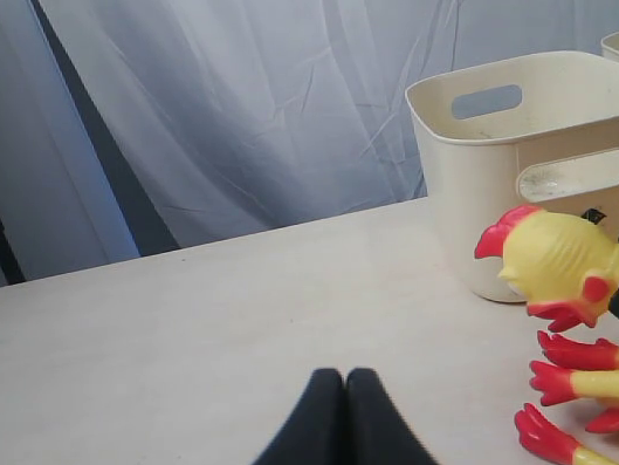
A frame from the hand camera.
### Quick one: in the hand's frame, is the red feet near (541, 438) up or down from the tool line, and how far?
0.136 meters down

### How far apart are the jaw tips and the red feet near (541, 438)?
approx. 0.240 meters

